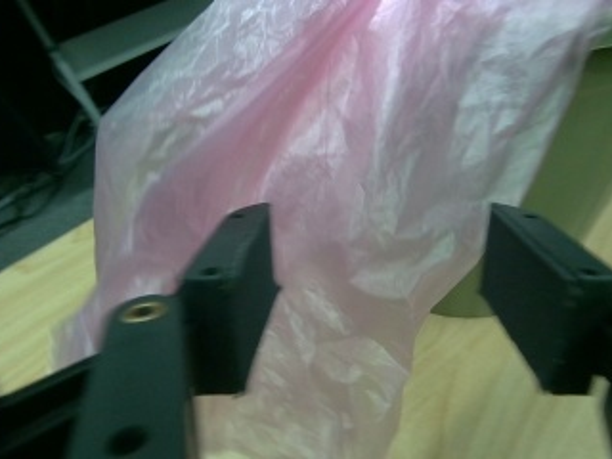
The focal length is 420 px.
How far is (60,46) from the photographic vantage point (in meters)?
1.612

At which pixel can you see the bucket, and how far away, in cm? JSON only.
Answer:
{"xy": [611, 123], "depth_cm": 14.7}

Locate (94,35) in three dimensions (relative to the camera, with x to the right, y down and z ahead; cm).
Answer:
(-80.4, -74.5, 166.7)

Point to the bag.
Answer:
(343, 173)

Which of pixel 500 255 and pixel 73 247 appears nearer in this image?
pixel 500 255

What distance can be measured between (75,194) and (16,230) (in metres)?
0.218

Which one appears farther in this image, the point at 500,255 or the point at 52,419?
the point at 500,255

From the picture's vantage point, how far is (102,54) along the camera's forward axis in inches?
66.81

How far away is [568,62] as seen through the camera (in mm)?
119

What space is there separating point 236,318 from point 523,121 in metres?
0.108

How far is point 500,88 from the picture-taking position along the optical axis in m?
0.126

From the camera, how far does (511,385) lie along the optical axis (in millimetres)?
230

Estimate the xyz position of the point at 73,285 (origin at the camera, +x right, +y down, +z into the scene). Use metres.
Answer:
(-0.191, 0.047, 0.362)

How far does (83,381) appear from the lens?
69mm

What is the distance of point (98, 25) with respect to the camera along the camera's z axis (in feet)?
5.637

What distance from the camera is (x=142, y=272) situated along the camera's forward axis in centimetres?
15.4

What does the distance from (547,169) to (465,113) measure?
6.1 centimetres

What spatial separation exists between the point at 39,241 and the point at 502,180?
5.368 ft
